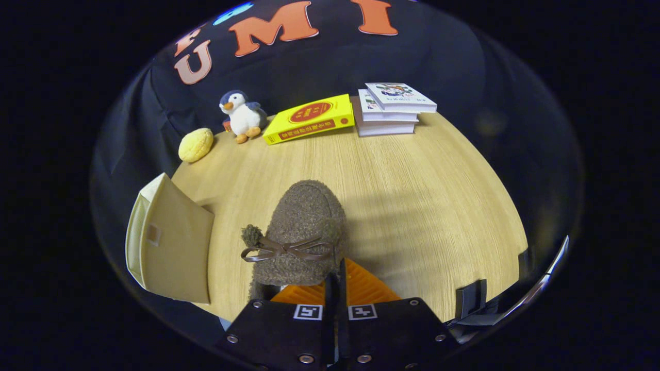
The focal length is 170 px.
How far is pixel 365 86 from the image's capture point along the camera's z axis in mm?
537

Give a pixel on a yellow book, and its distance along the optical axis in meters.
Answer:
(309, 119), 0.408 meters

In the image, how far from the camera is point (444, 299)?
163mm

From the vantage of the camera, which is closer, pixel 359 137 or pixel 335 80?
pixel 359 137

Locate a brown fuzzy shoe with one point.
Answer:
(303,221)

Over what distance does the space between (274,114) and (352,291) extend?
0.818 metres

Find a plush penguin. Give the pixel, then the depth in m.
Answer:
[242, 116], 0.457 m

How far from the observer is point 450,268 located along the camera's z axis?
7.61 inches

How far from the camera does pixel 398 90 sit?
39.3 cm

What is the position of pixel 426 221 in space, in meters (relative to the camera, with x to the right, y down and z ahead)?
(0.155, 0.057, 0.254)

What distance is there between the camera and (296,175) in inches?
14.24

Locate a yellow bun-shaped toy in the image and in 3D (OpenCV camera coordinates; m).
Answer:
(196, 145), at (-0.541, -0.211, 0.468)

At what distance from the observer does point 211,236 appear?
29.5cm

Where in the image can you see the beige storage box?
(175, 252)

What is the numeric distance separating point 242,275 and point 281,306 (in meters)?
0.251

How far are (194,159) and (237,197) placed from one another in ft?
1.343

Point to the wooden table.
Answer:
[412, 196]

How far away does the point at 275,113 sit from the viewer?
2.201ft

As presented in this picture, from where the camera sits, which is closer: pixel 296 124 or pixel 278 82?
pixel 296 124

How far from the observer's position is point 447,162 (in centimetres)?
32.6

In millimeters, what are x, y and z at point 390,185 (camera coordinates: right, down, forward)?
(106, -14, 311)

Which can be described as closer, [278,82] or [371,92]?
[371,92]

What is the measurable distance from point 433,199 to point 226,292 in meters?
0.450
